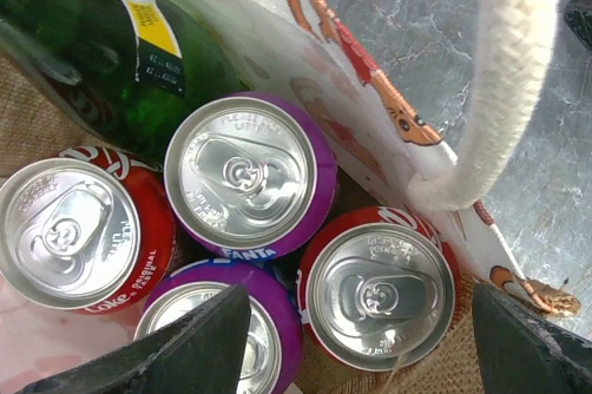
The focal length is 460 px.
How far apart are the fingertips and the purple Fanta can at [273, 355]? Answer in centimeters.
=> 4.5
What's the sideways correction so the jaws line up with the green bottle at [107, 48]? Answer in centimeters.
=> 7.8 to the left
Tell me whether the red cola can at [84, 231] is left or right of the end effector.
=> left
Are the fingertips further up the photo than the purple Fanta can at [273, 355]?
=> yes
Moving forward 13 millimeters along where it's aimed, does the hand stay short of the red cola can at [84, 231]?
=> yes
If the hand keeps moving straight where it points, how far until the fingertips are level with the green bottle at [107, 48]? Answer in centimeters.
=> 5.5
